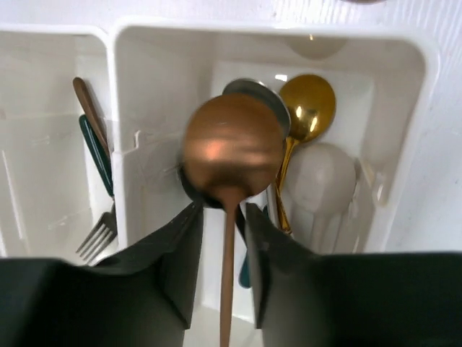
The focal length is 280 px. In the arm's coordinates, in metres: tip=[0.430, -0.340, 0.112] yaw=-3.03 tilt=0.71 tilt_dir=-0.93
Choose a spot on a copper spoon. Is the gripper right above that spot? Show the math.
Copper spoon: pixel (232, 144)
Going straight down, the gripper lands at: (222, 208)
Error right in the picture ~ 0.007 m
Error up in the picture ~ 0.034 m
Picture right, in the arm's axes = (cos(yaw), sin(yaw)) = (cos(-3.03), sin(-3.03)) = (-0.994, -0.111)
Picture up, in the arm's axes = (-sin(yaw), cos(yaw)) = (0.111, -0.994)
Move = error right * picture right + error up * picture up = 0.007 * (-0.994, -0.111) + 0.034 * (0.111, -0.994) = (-0.003, -0.035) m
New position = tip + move = (0.430, -0.340) + (-0.003, -0.035) = (0.427, -0.375) m
Length of the move = sqrt((-0.003)**2 + (-0.035)**2) = 0.035 m
Lined up (within 0.02 m)? 0.035 >= 0.02, so no
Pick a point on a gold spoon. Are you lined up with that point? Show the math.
Gold spoon: pixel (308, 97)
Going straight down, the gripper lands at: (222, 208)
Error right in the picture ~ 0.030 m
Error up in the picture ~ 0.055 m
Picture right, in the arm's axes = (cos(yaw), sin(yaw)) = (cos(-3.03), sin(-3.03)) = (-0.994, -0.111)
Picture up, in the arm's axes = (-sin(yaw), cos(yaw)) = (0.111, -0.994)
Move = error right * picture right + error up * picture up = 0.030 * (-0.994, -0.111) + 0.055 * (0.111, -0.994) = (-0.024, -0.058) m
New position = tip + move = (0.430, -0.340) + (-0.024, -0.058) = (0.406, -0.398) m
Length of the move = sqrt((-0.024)**2 + (-0.058)**2) = 0.063 m
Lined up (within 0.02 m)? 0.063 >= 0.02, so no
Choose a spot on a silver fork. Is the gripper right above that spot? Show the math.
Silver fork: pixel (103, 233)
Going straight down, the gripper lands at: (222, 208)
Error right in the picture ~ -0.174 m
Error up in the picture ~ -0.084 m
Picture right, in the arm's axes = (cos(yaw), sin(yaw)) = (cos(-3.03), sin(-3.03)) = (-0.994, -0.111)
Picture up, in the arm's axes = (-sin(yaw), cos(yaw)) = (0.111, -0.994)
Move = error right * picture right + error up * picture up = -0.174 * (-0.994, -0.111) + (-0.084) * (0.111, -0.994) = (0.164, 0.103) m
New position = tip + move = (0.430, -0.340) + (0.164, 0.103) = (0.594, -0.237) m
Length of the move = sqrt(0.164**2 + 0.103**2) = 0.194 m
Lined up (within 0.02 m)? 0.194 >= 0.02, so no
